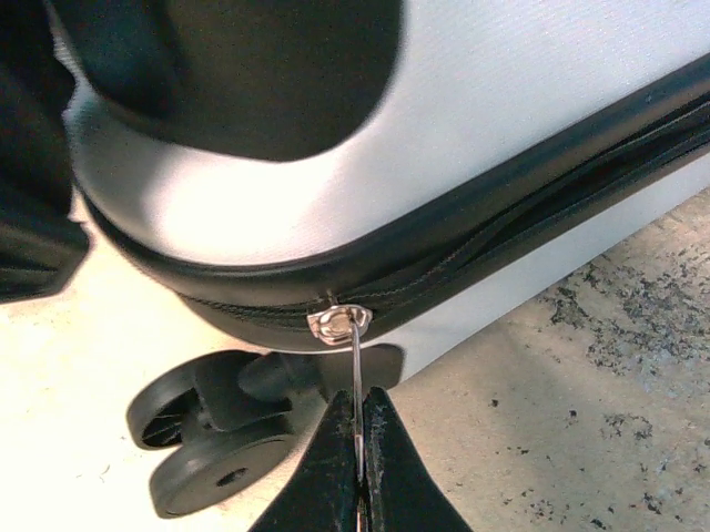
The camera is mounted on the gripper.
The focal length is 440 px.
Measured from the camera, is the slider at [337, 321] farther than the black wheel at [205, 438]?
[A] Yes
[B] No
B
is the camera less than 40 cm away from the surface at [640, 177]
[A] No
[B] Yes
B
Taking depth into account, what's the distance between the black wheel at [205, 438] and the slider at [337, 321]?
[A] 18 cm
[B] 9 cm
B
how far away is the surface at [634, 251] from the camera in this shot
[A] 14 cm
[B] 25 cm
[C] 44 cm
B
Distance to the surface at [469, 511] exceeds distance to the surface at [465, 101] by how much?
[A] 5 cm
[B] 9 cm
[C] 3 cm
B
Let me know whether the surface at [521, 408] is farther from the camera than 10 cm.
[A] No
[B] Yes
B
